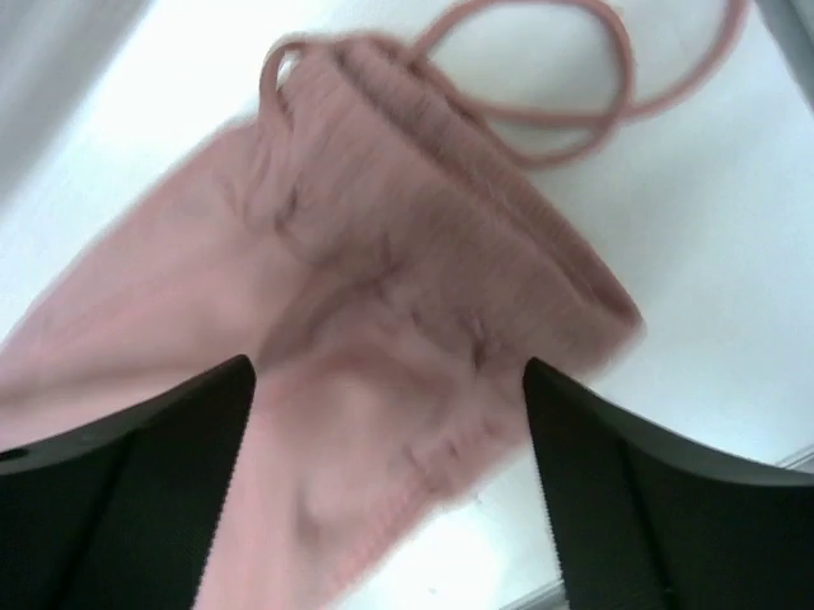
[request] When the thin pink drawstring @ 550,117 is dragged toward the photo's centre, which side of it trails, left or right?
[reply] Right
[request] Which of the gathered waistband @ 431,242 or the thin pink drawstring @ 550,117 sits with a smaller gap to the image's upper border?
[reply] The thin pink drawstring
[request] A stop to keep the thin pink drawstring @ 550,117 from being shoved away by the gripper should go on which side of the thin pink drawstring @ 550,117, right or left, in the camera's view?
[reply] Right
